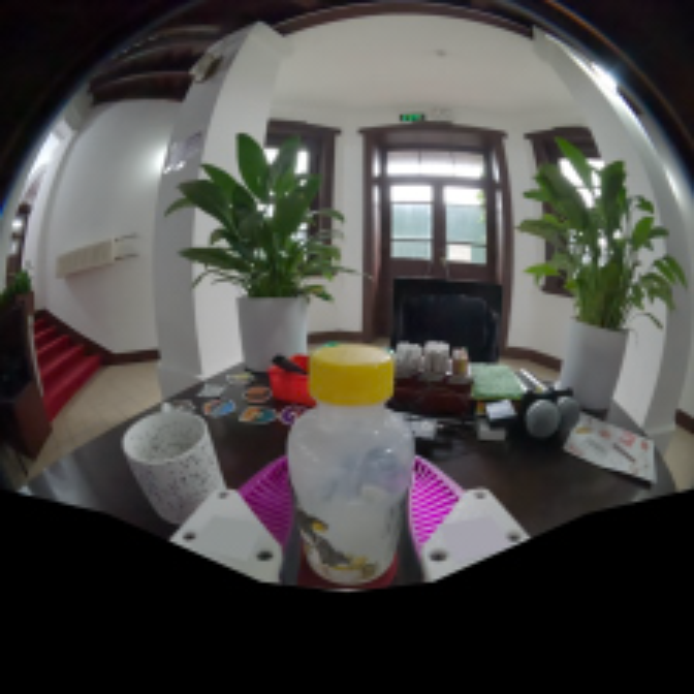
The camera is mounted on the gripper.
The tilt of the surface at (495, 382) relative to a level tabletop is 4°.
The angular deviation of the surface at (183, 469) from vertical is 0°.
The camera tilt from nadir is 74°.
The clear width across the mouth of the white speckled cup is 0.09 m.
